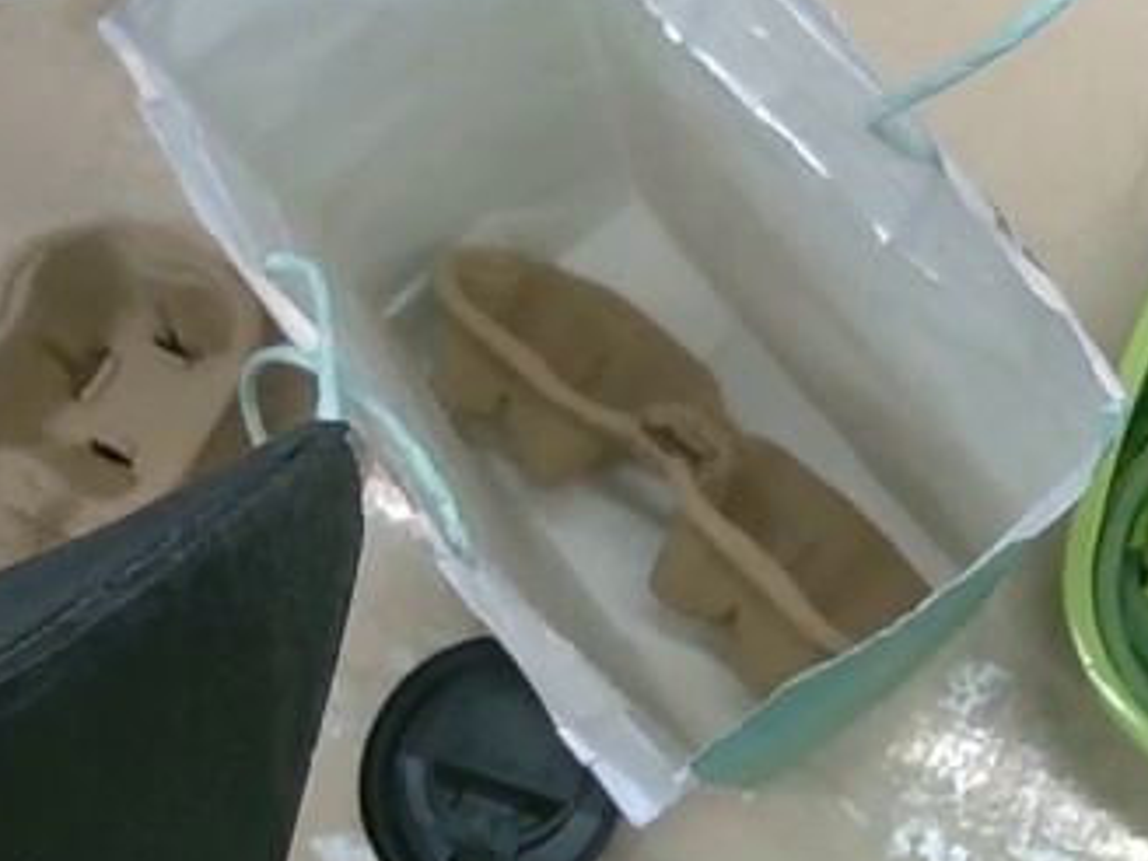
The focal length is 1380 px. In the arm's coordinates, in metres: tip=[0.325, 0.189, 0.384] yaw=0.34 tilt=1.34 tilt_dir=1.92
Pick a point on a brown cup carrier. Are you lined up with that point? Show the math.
Brown cup carrier: at (768, 558)
Spot straight below the gripper: (807, 810)
Gap right in the image ≈ -0.011 m
Gap up in the image ≈ 0.068 m
Image right, in the arm's axes = (cos(yaw), sin(yaw)) = (cos(0.34), sin(0.34)) = (0.943, 0.333)
Image up, in the arm's axes = (-sin(yaw), cos(yaw)) = (-0.333, 0.943)
Move = gap right · image right + gap up · image up = -0.011 · (0.943, 0.333) + 0.068 · (-0.333, 0.943) = (-0.033, 0.060) m
Goal = tip + move = (0.325, 0.189) + (-0.033, 0.060) = (0.292, 0.249) m
Length of the move = √((-0.033)² + 0.060²) = 0.068 m
Lined up (within 0.02 m)? 0.068 ≥ 0.02, so no
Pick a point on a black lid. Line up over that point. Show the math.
Black lid: at (481, 813)
Spot straight below the gripper: (807, 810)
Gap right in the image ≈ -0.113 m
Gap up in the image ≈ -0.002 m
Image right, in the arm's axes = (cos(yaw), sin(yaw)) = (cos(0.34), sin(0.34)) = (0.943, 0.333)
Image up, in the arm's axes = (-sin(yaw), cos(yaw)) = (-0.333, 0.943)
Move = gap right · image right + gap up · image up = -0.113 · (0.943, 0.333) + (-0.002) · (-0.333, 0.943) = (-0.106, -0.040) m
Goal = tip + move = (0.325, 0.189) + (-0.106, -0.040) = (0.219, 0.149) m
Length of the move = √((-0.106)² + (-0.040)²) = 0.113 m
Lined up before moving (within 0.02 m)? 0.113 ≥ 0.02, so no
